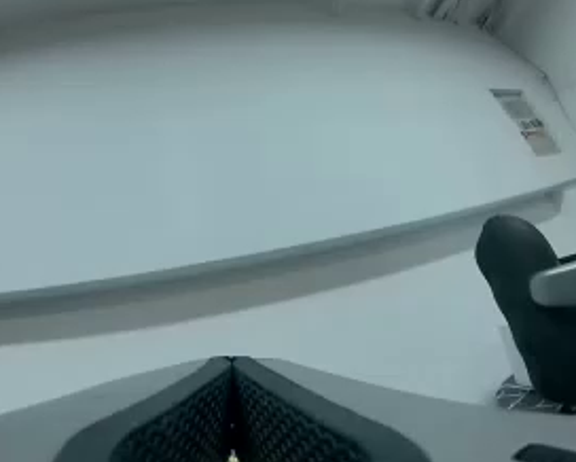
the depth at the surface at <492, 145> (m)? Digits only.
1.65
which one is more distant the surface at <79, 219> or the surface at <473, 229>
surface at <473, 229>
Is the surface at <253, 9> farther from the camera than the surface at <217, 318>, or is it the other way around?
surface at <253, 9>
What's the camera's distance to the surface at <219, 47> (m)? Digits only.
1.47
